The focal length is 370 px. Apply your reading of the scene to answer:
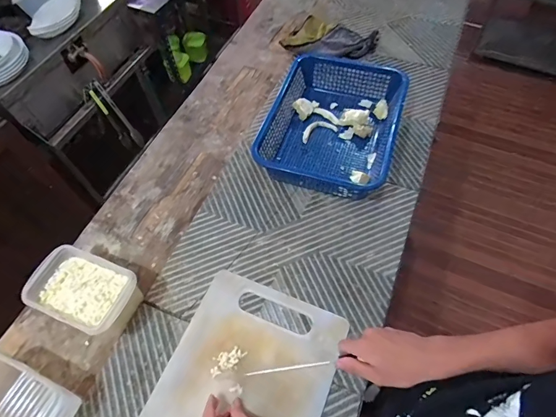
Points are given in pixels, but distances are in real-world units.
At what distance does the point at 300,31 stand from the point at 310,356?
803 mm

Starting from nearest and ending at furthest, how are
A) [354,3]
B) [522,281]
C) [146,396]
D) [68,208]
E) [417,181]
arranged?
[146,396] → [417,181] → [354,3] → [68,208] → [522,281]

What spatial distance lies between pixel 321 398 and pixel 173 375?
23.5 centimetres

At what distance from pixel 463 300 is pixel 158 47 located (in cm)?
169.0

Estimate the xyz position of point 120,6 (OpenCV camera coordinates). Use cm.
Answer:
(-56.5, -72.4, 131.9)

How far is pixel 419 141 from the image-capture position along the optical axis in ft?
2.712

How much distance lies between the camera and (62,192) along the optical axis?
1281 mm

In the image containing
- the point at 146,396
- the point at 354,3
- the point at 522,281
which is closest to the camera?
the point at 146,396

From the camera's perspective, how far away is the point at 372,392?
1.827ft

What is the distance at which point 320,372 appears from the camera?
0.578m

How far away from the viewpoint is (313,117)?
840 mm

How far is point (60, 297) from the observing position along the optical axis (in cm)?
59.6

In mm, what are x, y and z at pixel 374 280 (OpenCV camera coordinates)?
(172, 128, 650)

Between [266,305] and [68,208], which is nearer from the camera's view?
[266,305]

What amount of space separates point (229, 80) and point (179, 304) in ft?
1.899

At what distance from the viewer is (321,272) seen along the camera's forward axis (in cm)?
66.5

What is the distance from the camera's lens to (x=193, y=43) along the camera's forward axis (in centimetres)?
160.2

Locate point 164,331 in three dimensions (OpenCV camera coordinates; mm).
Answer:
(-190, 206, 622)

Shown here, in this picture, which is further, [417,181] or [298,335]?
[417,181]

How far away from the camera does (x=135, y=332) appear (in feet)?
2.048

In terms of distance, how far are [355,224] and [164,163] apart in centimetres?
43.3

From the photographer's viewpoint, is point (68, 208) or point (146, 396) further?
point (68, 208)

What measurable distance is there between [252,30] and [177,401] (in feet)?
3.033
